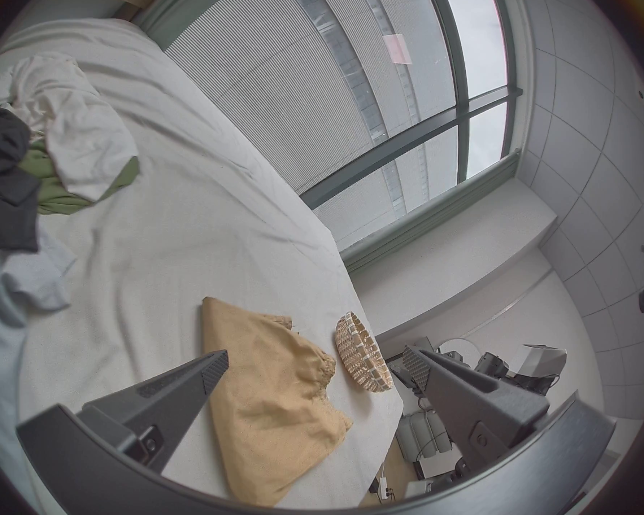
Prompt: Need to know if pixel <313, 234> is further from the camera than pixel <381, 252>.
Response: no

Prompt: Need to know if pixel <407, 103> is further from the camera than pixel <333, 330>.
Response: yes

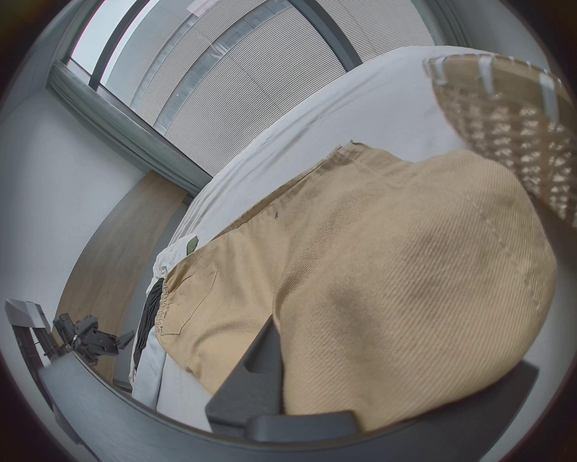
Prompt: Need to know if pixel <320, 127> is further from the camera than pixel <230, 187>.
Response: no

Prompt: Need to know if pixel <374, 100> is further from the camera than pixel <170, 255>.
Response: no

